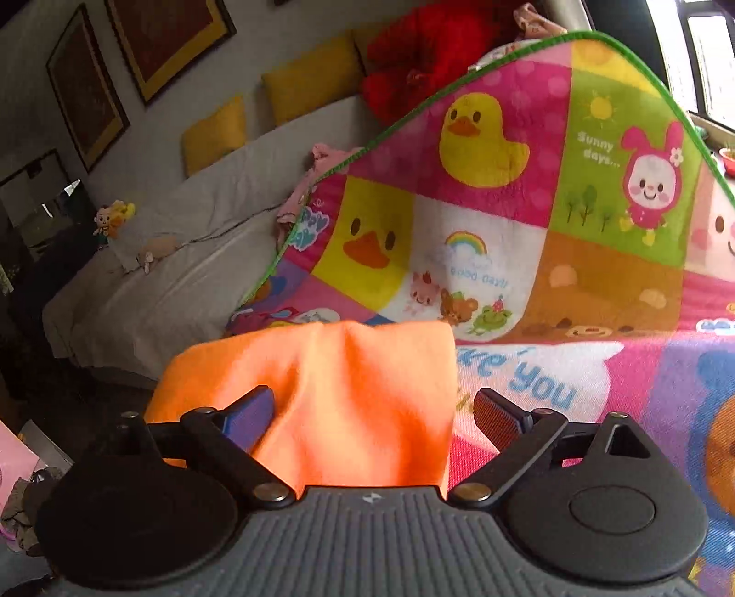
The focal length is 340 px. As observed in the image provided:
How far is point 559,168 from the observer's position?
1.036 feet

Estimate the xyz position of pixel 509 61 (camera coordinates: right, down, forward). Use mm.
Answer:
(161, -292, 296)

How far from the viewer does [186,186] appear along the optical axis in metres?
1.342

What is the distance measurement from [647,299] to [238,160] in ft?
4.371

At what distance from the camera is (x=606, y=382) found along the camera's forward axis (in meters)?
0.166

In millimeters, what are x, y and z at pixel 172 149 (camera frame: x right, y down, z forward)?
(-1034, -844, 1415)

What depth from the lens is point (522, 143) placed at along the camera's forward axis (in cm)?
32.5

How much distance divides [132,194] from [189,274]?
4.243ft

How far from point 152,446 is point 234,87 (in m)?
1.577

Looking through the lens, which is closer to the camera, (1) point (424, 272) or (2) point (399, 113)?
(1) point (424, 272)

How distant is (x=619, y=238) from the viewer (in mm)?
322

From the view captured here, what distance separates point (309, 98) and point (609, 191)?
1.077m

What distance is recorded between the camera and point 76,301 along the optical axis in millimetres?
1483

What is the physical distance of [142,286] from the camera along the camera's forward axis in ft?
3.892

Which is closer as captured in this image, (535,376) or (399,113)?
(535,376)

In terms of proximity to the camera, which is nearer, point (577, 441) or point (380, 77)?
point (577, 441)

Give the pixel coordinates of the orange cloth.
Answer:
(331, 395)

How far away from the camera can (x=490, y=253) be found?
0.403 m
